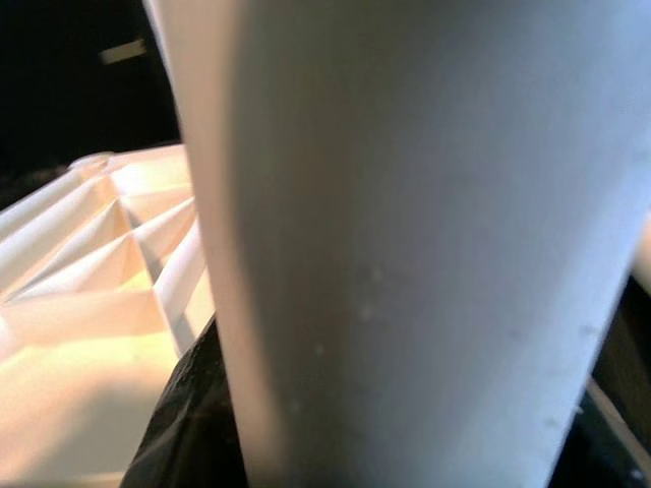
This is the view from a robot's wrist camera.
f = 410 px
viewer distance to point column 357, row 375: 2.1 inches
point column 605, row 160 camera depth: 1.8 inches
camera-to-point column 303, row 65 distance: 1.6 inches
point column 90, row 51 depth (from camera): 31.0 inches
point column 273, row 180 depth estimate: 1.9 inches
depth at point column 239, row 277: 2.2 inches
depth reading for point column 465, row 264: 1.8 inches
